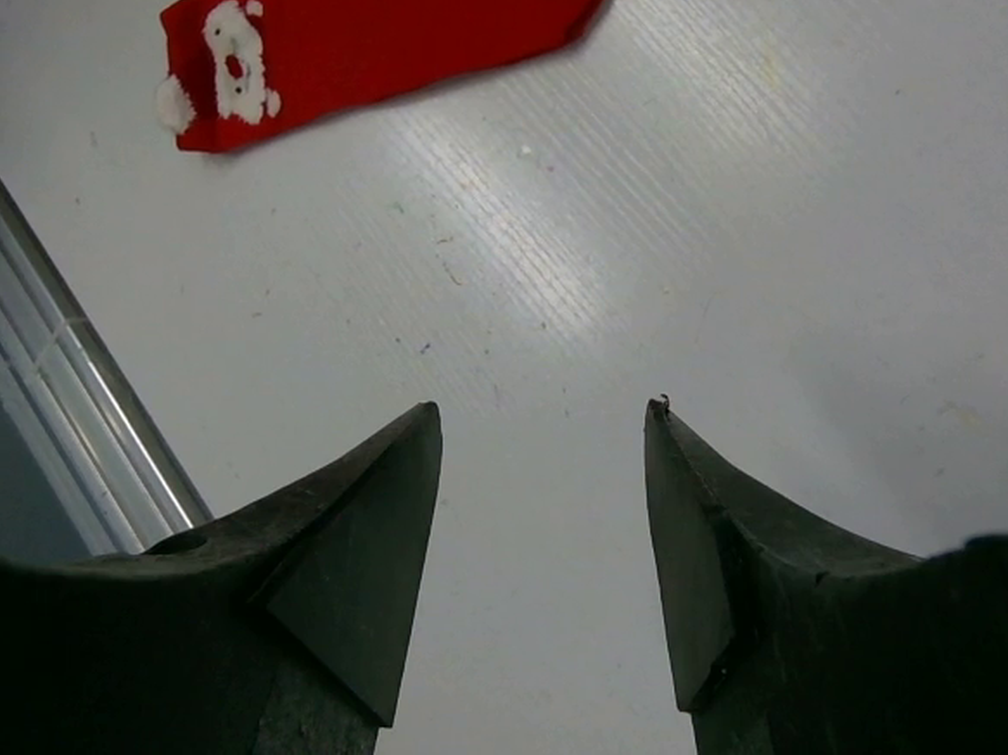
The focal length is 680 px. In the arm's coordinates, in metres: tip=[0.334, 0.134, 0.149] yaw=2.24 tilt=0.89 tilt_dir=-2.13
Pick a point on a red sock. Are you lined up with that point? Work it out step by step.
Red sock: pixel (386, 11)
Where the gripper would land if lowered vertically: (685, 363)
Error right in the picture ~ -0.137 m
Error up in the picture ~ 0.158 m
Picture right, in the arm's axes = (cos(yaw), sin(yaw)) = (cos(2.24), sin(2.24)) = (-0.620, 0.784)
Picture up, in the arm's axes = (-sin(yaw), cos(yaw)) = (-0.784, -0.620)
Move = error right * picture right + error up * picture up = -0.137 * (-0.620, 0.784) + 0.158 * (-0.784, -0.620) = (-0.039, -0.205) m
Goal = tip + move = (0.334, 0.134) + (-0.039, -0.205) = (0.295, -0.071) m
Distance to move = sqrt((-0.039)**2 + (-0.205)**2) = 0.209 m
Lined up (within 0.02 m)? 0.209 >= 0.02, so no
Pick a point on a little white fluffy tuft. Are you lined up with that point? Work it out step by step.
Little white fluffy tuft: pixel (172, 99)
Where the gripper would land if lowered vertically: (685, 363)
Error right in the picture ~ -0.260 m
Error up in the picture ~ 0.129 m
Picture right, in the arm's axes = (cos(yaw), sin(yaw)) = (cos(2.24), sin(2.24)) = (-0.620, 0.784)
Picture up, in the arm's axes = (-sin(yaw), cos(yaw)) = (-0.784, -0.620)
Move = error right * picture right + error up * picture up = -0.260 * (-0.620, 0.784) + 0.129 * (-0.784, -0.620) = (0.060, -0.284) m
Goal = tip + move = (0.334, 0.134) + (0.060, -0.284) = (0.394, -0.150) m
Distance to move = sqrt(0.060**2 + (-0.284)**2) = 0.290 m
Lined up (within 0.02 m)? 0.290 >= 0.02, so no
